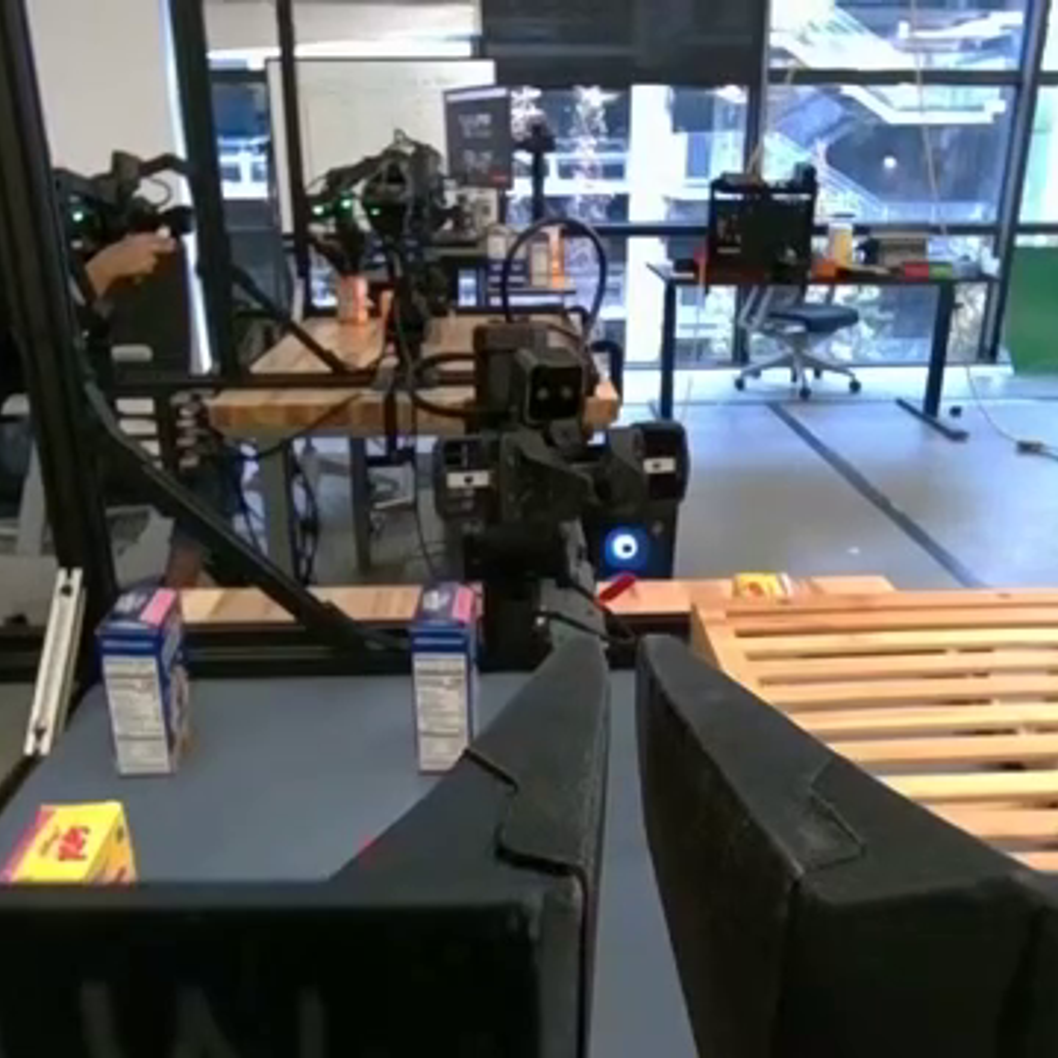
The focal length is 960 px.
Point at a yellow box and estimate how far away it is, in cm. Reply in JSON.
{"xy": [77, 847], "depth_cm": 43.4}
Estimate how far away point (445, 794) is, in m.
0.069
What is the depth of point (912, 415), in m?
4.254
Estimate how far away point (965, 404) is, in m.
4.178
